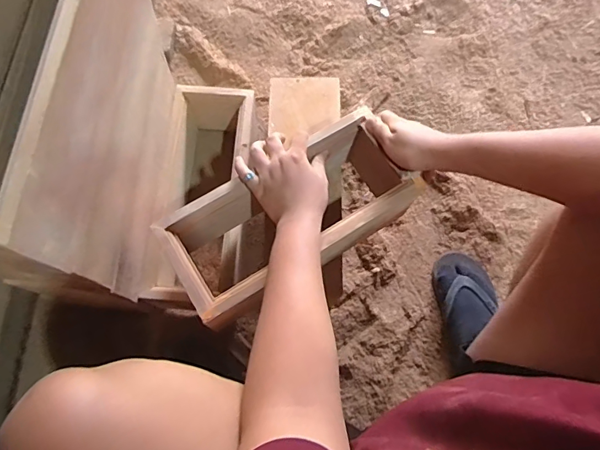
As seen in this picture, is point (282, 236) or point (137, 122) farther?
point (137, 122)

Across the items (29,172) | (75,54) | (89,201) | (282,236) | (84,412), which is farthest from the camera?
(282,236)

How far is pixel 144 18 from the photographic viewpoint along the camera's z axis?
1.957 ft

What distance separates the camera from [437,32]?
40.30 inches

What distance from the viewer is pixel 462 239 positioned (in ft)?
2.832

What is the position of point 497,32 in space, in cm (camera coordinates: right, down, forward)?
(45.3, -44.2, 102.8)

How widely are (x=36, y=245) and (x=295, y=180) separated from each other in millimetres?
303

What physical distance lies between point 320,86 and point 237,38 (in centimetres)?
31.5

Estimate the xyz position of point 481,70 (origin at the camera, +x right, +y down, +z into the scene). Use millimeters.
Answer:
(405, -345, 996)

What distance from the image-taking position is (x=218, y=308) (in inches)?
20.98

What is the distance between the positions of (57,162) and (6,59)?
0.221 metres

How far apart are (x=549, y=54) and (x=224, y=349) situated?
0.962m

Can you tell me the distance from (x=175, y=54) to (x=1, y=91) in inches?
20.31

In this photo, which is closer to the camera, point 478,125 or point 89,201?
point 89,201

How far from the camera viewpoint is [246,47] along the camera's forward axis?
3.213 ft

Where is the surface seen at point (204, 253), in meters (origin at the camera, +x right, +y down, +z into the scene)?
(-0.186, 0.055, 0.840)

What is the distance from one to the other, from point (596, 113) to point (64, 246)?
103.7cm

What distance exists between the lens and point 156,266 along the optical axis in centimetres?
70.3

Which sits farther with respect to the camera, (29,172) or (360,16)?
(360,16)

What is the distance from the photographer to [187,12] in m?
0.990

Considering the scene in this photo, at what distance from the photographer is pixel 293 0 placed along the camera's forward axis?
1.025 m

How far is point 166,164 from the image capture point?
74.6 cm

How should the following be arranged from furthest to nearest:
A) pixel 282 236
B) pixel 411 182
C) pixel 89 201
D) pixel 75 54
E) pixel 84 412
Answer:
pixel 411 182 → pixel 282 236 → pixel 89 201 → pixel 75 54 → pixel 84 412
